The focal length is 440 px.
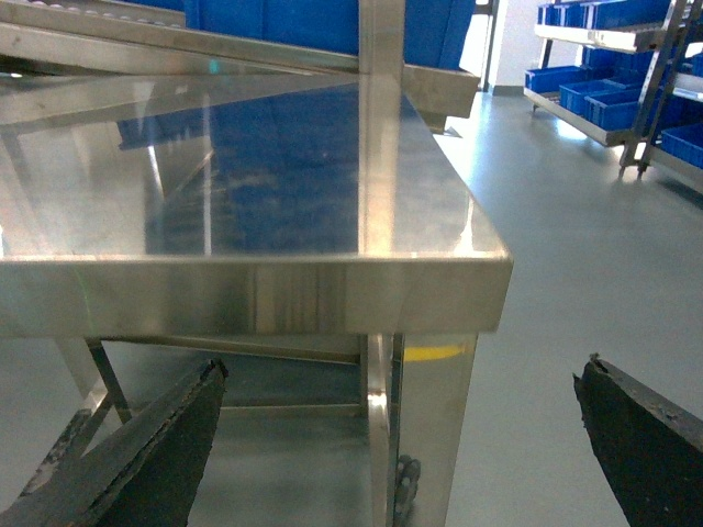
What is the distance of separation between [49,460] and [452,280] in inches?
35.05

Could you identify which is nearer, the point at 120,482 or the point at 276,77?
the point at 120,482

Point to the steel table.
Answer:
(254, 290)

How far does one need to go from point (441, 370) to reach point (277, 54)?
0.631m

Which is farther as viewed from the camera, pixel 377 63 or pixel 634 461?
pixel 377 63

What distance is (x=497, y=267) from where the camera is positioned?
0.188 metres

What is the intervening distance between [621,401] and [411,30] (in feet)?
2.454

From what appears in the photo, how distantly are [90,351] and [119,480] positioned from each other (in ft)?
3.054

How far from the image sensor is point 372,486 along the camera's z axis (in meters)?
0.841

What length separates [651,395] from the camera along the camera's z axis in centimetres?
8.1

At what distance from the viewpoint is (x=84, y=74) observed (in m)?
0.681

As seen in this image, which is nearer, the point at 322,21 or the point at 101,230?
the point at 101,230

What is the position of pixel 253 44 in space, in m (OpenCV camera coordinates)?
(-0.164, -0.360, 0.685)

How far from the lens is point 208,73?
26.64 inches

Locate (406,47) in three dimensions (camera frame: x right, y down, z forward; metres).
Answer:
(0.081, -0.372, 0.718)

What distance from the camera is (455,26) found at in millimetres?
701

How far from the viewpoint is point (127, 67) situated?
0.670 metres

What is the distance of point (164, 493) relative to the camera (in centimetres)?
7.9
